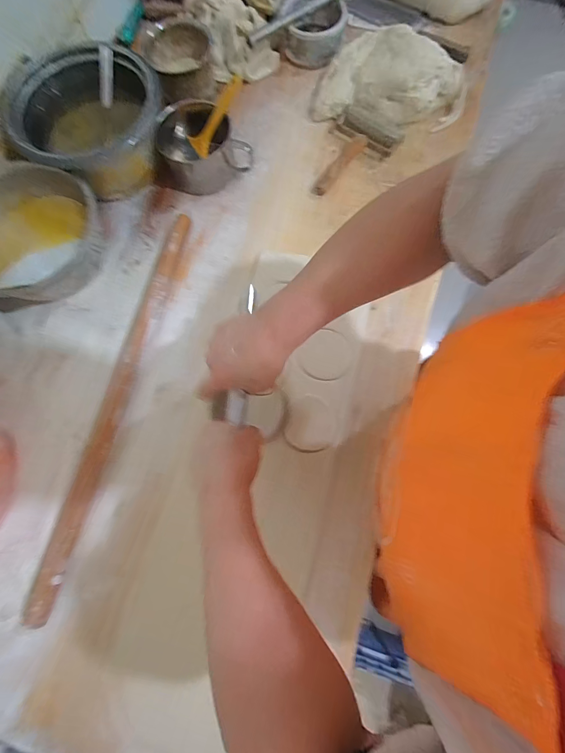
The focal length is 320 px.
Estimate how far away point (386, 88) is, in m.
0.58
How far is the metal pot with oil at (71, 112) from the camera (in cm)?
58.7
